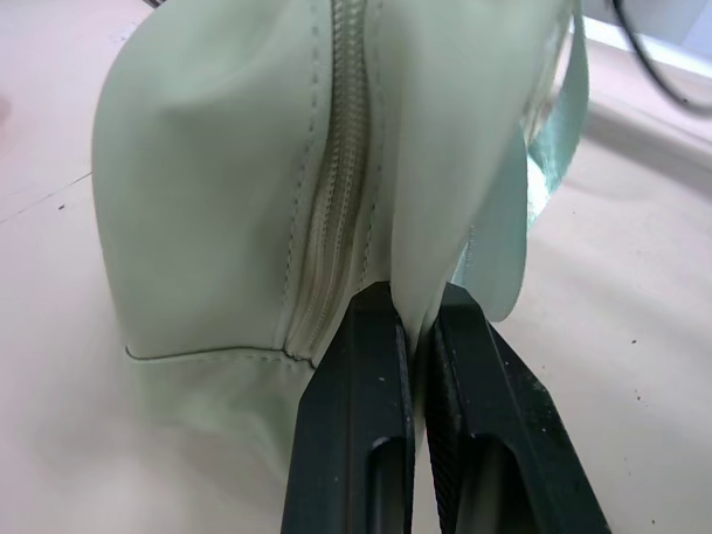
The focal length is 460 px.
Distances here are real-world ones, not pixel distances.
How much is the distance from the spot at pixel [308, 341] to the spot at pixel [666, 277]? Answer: 0.254 meters
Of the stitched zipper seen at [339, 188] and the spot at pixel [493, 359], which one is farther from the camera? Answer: the stitched zipper seen at [339, 188]
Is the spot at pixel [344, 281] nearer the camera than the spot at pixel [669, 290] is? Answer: yes
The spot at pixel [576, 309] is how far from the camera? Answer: 0.245 meters
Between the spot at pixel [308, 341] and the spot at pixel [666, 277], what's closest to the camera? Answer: the spot at pixel [308, 341]
